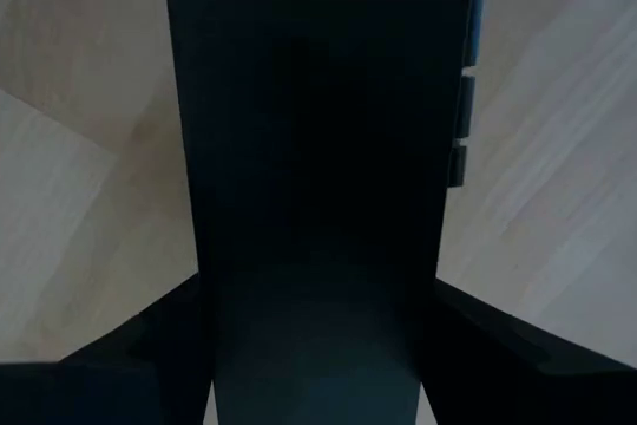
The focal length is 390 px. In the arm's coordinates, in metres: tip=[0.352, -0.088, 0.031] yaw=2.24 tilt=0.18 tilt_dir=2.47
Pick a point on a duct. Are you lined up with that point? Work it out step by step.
Duct: at (307, 154)
Spot straight below the gripper: (312, 279)
Offset right in the picture ~ -0.010 m
Offset up in the picture ~ 0.039 m
Picture right, in the arm's axes = (cos(yaw), sin(yaw)) = (cos(2.24), sin(2.24)) = (-0.620, 0.784)
Picture up, in the arm's axes = (-sin(yaw), cos(yaw)) = (-0.784, -0.620)
Move = offset right * picture right + offset up * picture up = -0.010 * (-0.620, 0.784) + 0.039 * (-0.784, -0.620) = (-0.024, -0.032) m
Target = tip + move = (0.352, -0.088) + (-0.024, -0.032) = (0.328, -0.120) m
Length of the move = sqrt((-0.024)**2 + (-0.032)**2) = 0.040 m
Lined up (within 0.02 m)? 0.040 >= 0.02, so no
